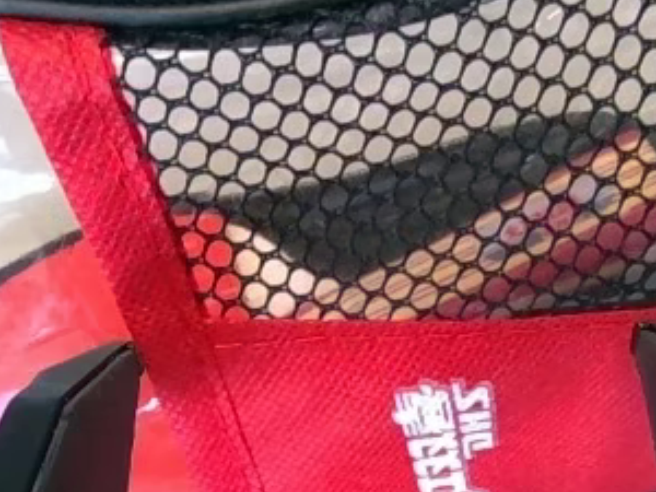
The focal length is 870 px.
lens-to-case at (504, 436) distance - 144 mm.
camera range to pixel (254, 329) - 130 mm.
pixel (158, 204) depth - 121 mm.
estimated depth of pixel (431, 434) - 141 mm.
